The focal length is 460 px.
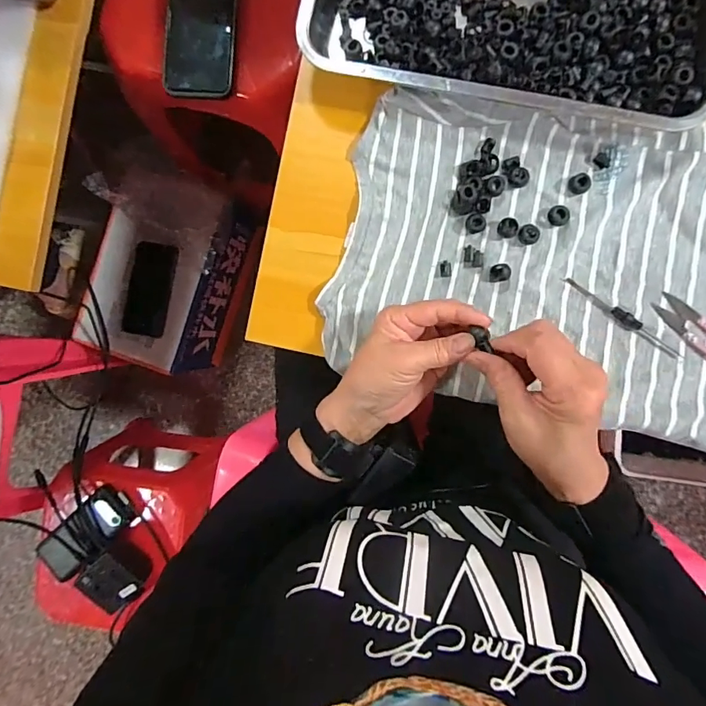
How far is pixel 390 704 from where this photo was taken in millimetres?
200

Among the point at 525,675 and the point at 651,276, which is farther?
the point at 651,276

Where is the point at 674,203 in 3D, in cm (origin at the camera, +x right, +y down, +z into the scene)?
(27.6, -12.9, 38.7)

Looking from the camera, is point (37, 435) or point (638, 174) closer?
point (638, 174)

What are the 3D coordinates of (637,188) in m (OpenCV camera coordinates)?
(0.246, -0.143, 0.388)

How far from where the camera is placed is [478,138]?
398 millimetres

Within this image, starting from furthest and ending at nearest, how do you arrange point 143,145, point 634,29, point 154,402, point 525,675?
point 154,402
point 143,145
point 634,29
point 525,675

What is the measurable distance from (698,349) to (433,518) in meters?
0.269

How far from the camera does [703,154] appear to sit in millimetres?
378

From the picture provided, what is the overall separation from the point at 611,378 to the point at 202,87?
1.691 ft

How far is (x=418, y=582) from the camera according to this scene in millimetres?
286

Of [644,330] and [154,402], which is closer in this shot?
[644,330]

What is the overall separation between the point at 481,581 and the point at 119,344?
2.409 ft

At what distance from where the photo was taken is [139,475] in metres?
0.799

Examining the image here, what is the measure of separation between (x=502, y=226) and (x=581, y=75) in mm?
135

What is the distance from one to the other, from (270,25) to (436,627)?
606mm

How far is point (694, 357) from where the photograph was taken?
1.290 feet

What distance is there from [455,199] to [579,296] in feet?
0.456

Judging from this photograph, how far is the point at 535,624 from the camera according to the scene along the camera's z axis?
267 millimetres

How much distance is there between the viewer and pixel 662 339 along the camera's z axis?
394mm

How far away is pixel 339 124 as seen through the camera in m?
0.424

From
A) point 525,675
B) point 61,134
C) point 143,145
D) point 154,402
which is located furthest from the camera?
point 154,402

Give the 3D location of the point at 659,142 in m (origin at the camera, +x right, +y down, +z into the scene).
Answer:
(0.263, -0.182, 0.384)
